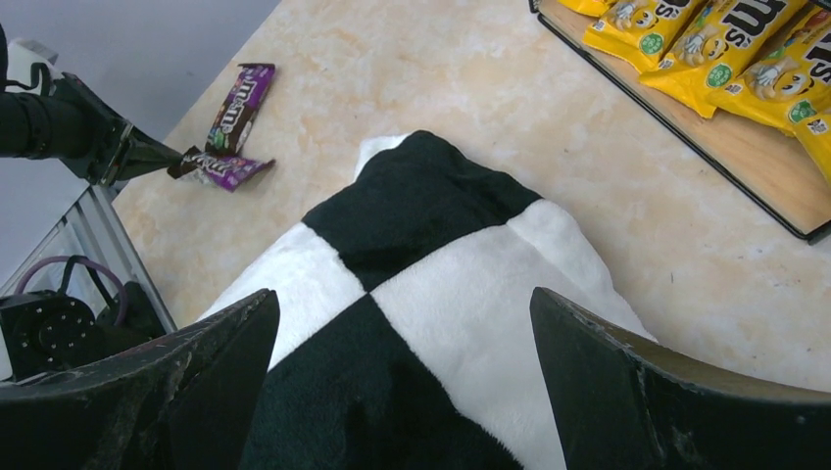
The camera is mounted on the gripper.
Prompt: What's the depth to the yellow candy bag at (716, 46)? Use a full sentence.
Response: From the lens, the yellow candy bag at (716, 46) is about 29.5 centimeters away.

Prompt: Gripper needs to go left or right to reach the yellow candy bag at (716, 46)? Use a full sentence.
Response: Relative to my fingers, the yellow candy bag at (716, 46) is on my right.

